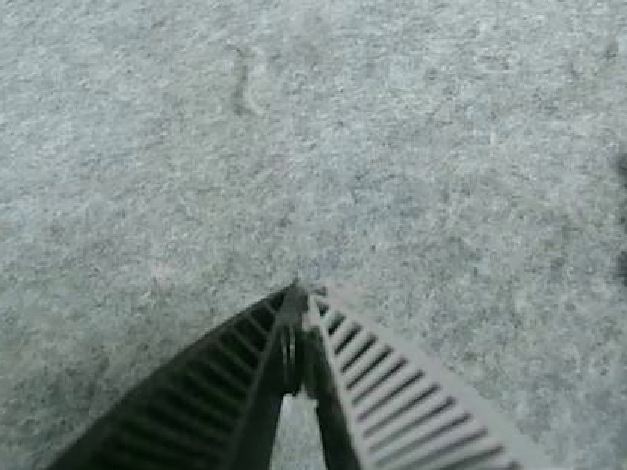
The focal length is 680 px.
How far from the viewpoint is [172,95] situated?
259mm

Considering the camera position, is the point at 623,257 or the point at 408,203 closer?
the point at 623,257

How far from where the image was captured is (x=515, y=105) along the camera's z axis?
23.0 centimetres

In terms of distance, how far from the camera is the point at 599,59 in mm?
237

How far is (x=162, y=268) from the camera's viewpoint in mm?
214

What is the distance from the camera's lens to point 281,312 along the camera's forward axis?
0.420 feet

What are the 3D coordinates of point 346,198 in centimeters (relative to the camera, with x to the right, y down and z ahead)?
(1.1, -1.2, 21.9)

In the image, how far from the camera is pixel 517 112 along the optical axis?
22.8 centimetres

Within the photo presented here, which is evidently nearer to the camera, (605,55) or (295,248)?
(295,248)

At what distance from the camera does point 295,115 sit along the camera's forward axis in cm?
24.4

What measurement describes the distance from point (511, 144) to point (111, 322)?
0.449 feet

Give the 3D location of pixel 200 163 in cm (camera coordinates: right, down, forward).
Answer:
(-3.9, -2.5, 23.7)

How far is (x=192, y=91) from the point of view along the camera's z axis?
259 millimetres

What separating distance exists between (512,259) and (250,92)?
4.59 inches

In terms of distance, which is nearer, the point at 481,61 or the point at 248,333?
the point at 248,333

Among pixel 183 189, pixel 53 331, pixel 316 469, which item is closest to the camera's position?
pixel 316 469

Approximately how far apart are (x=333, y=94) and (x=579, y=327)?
119 mm

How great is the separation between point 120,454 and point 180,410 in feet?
0.042

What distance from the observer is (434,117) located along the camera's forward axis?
0.233m

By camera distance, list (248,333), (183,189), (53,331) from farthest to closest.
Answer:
(183,189), (53,331), (248,333)

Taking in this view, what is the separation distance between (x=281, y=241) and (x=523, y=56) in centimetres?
11.4

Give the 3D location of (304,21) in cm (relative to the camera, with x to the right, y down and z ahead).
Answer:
(-0.4, -8.7, 27.4)

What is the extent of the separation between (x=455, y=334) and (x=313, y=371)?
0.258 feet
